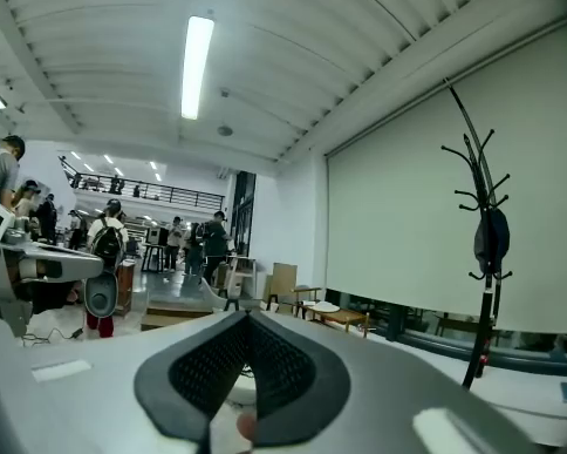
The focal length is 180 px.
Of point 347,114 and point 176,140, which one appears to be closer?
point 347,114

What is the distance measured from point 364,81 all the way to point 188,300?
3.669 meters

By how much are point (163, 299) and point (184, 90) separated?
272.7 centimetres

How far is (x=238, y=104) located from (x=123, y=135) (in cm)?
194.3

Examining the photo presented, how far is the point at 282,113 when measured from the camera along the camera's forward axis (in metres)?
2.034

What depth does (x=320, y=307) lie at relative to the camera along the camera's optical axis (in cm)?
149.8

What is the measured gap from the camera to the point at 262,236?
356.1cm

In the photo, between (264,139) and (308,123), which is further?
(264,139)

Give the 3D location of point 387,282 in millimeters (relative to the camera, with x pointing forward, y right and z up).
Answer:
(1505, 943, -490)

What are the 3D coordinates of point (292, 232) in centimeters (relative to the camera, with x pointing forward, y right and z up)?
(263.7, 13.1, -8.6)

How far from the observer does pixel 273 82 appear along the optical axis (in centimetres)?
156.1

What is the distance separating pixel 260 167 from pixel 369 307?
110.86 inches

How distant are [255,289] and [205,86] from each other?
120.63 inches

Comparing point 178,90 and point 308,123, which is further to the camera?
point 308,123

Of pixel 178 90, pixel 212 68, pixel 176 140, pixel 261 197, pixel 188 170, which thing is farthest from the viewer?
pixel 188 170

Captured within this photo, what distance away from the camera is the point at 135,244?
361.7 cm

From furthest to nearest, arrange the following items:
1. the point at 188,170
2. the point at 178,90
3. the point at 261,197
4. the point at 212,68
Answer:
the point at 188,170 > the point at 261,197 > the point at 178,90 > the point at 212,68

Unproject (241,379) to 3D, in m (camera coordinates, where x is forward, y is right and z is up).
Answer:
(0.931, -0.227, -0.997)

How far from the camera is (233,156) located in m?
2.839

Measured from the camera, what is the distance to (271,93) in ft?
5.596

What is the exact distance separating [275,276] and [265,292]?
0.432 m

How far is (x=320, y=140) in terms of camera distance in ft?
7.211

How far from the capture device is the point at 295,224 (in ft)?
8.472
